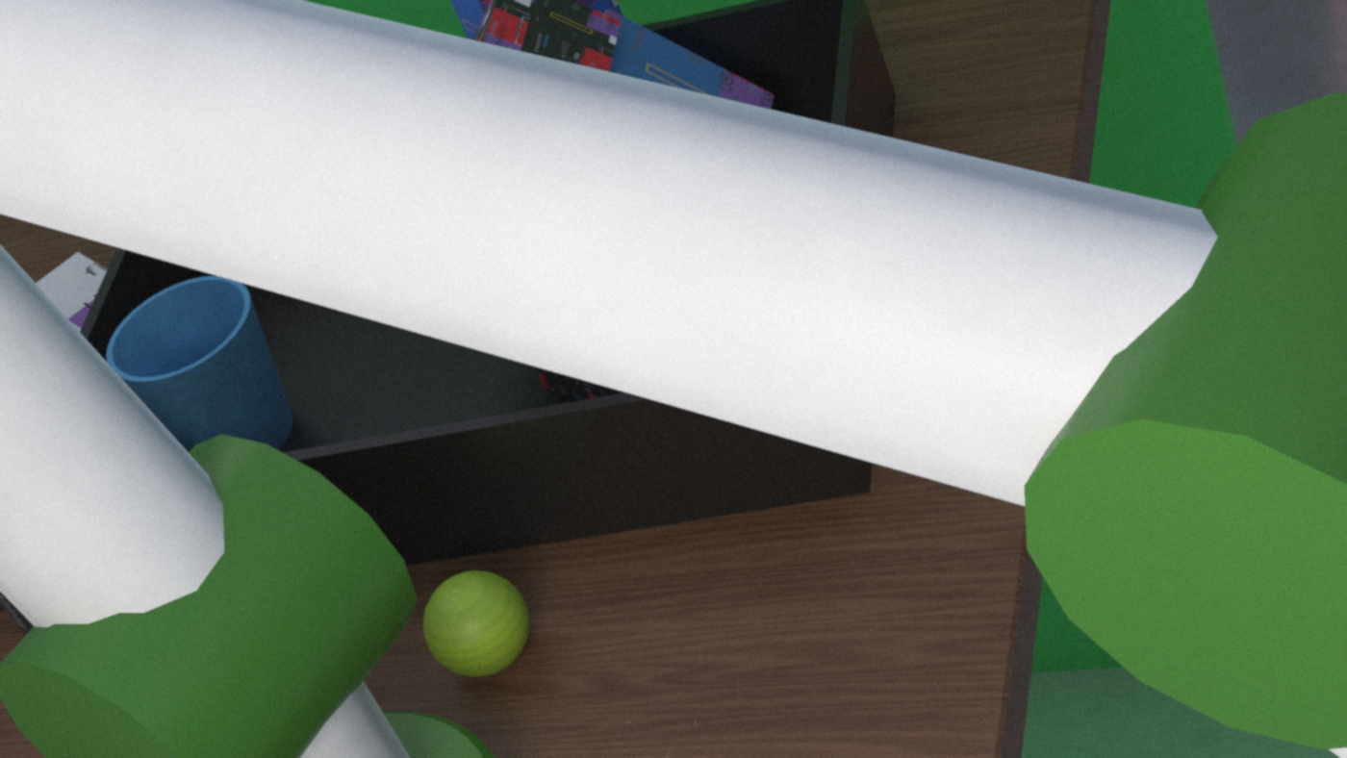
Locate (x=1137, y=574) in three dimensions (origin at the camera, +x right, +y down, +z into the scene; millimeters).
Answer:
(105, 44, 541)

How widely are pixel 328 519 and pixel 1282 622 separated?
41.6 cm

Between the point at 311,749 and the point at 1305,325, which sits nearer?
the point at 1305,325

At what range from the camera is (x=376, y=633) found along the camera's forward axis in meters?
0.870

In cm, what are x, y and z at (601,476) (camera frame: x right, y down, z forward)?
(-3.2, 4.3, 105.6)

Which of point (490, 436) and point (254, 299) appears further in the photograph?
point (254, 299)

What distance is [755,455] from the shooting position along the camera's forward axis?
3.404 ft

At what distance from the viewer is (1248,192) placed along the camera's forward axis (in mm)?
553

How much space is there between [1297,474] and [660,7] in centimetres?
122.8

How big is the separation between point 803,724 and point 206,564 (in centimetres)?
26.1

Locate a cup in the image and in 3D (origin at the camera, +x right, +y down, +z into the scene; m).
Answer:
(214, 383), at (-0.223, 0.002, 1.156)

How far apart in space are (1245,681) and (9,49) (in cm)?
36.3

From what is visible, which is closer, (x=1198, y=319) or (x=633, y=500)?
(x=1198, y=319)

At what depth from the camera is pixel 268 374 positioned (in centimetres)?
118.7

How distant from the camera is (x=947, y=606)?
3.216 feet

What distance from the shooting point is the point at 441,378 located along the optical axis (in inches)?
47.41

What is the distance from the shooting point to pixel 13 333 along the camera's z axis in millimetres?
793

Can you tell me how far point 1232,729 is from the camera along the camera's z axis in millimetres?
1973
